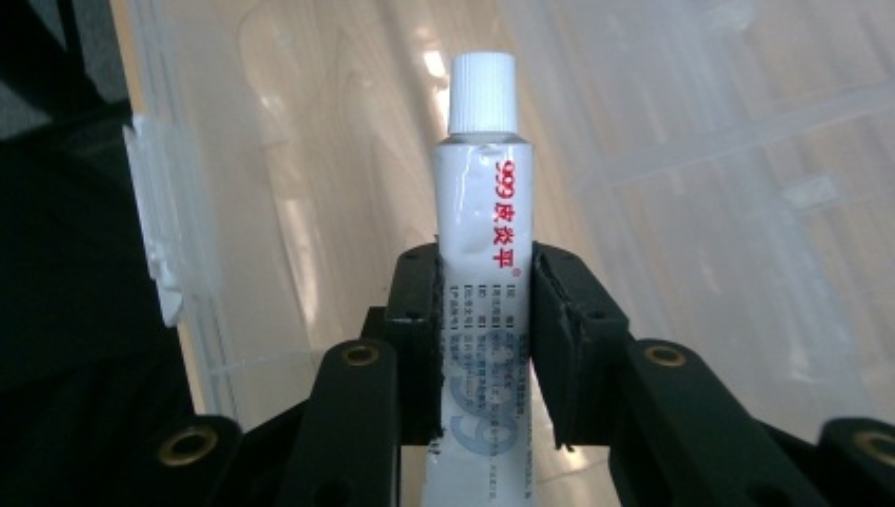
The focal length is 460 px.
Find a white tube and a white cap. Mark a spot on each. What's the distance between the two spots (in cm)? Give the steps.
White tube: pixel (480, 459), depth ≈ 9.2 cm
White cap: pixel (482, 72), depth ≈ 9.1 cm
Gap in the image plane ≈ 7.7 cm
Depth gap = 9.2 - 9.1 = 0.1 cm
Total distance = sqrt(gap in the image plane^2 + depth gap^2) = sqrt(7.7^2 + 0.1^2) = 7.7 cm
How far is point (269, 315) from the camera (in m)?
0.239
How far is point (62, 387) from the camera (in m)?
0.230
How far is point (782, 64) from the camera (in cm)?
27.5
